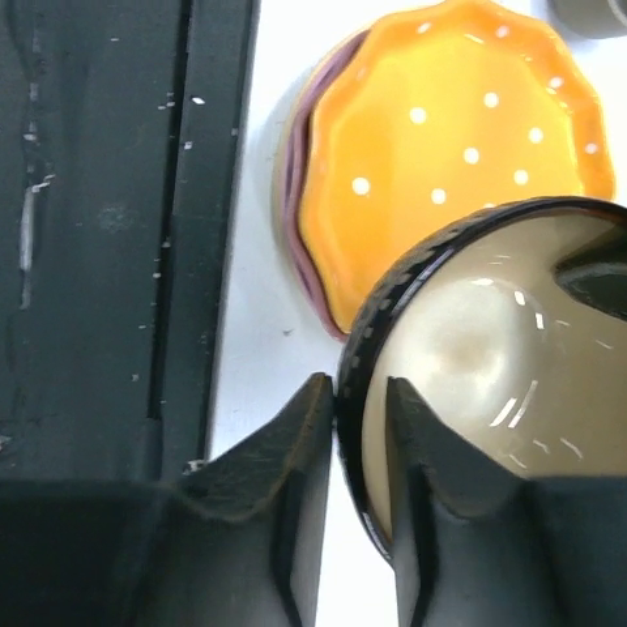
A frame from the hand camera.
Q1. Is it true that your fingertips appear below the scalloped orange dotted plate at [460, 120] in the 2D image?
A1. Yes.

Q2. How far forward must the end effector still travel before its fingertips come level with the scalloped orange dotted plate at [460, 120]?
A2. About 18.6 cm, forward only.

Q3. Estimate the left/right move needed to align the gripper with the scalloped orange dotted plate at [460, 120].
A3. My estimate is 5.1 cm right.

